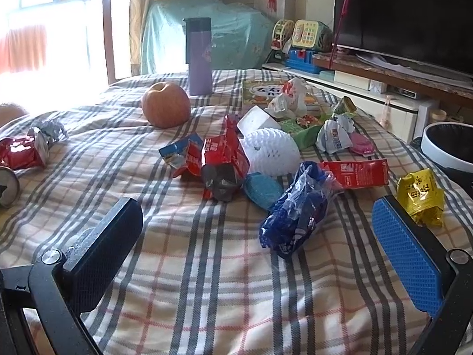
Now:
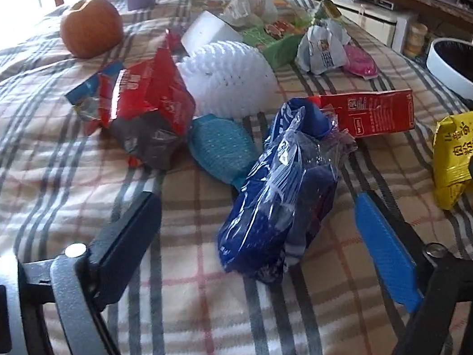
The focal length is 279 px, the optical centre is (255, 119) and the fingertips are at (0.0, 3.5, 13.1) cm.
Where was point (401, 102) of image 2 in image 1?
[378, 167]
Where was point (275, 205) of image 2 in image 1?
[292, 209]
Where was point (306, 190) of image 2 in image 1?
[308, 202]
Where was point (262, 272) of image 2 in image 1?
[281, 246]
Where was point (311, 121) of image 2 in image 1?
[315, 172]
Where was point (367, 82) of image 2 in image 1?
[366, 158]
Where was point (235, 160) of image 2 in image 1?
[271, 197]
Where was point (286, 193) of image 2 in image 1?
[297, 203]
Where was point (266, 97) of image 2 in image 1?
[293, 165]
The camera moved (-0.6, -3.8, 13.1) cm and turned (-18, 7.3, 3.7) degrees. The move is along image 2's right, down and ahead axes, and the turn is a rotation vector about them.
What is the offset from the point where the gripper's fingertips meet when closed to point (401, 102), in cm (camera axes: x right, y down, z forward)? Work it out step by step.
Match in image 1: (378, 167)
Lens distortion: significant, but it mostly cancels in the depth
Without the rotation = (378, 167) rotated by (18, -7.3, -3.7) degrees = (337, 72)
Disparity in x = 337 - 401 = -64 px
Pixels from centre = 337 - 255 = 82 px
Depth = (focal length * move right - pixels from centre * move ahead) / disparity = (279 * (-0.6) - 82 * 13.1) / (-64) = (-167.4 - 1074.2) / (-64) = -1241.6 / (-64) = 19.4 cm
Right of the camera: about 11.3 cm
Down from the camera: about -1.3 cm
Offset = (right, down, depth) - fingertips = (11.3, -1.3, 19.4) - (0.0, 3.5, 13.1) = (11.3, -4.8, 6.3) cm
Would closing now pinch that exact spot? no
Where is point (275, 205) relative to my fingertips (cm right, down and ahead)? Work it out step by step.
Match in image 1: (292, 209)
Lens distortion: small
Without the rotation = (292, 209) rotated by (18, -7.3, -3.7) degrees = (258, 117)
Disparity in y = 117 - 205 = -88 px
Pixels from centre = 117 - 119 = -2 px
Depth = (focal length * move down - pixels from centre * move ahead) / disparity = (279 * (-3.8) - (-2) * 13.1) / (-88) = (-1060.2 - (-26.2)) / (-88) = -1034 / (-88) = 11.8 cm
Right of the camera: about 0.9 cm
Down from the camera: about 3.8 cm
Offset = (right, down, depth) - fingertips = (0.9, 3.8, 11.8) - (0.0, 3.5, 13.1) = (0.9, 0.3, -1.3) cm
Would closing now pinch that exact spot? yes
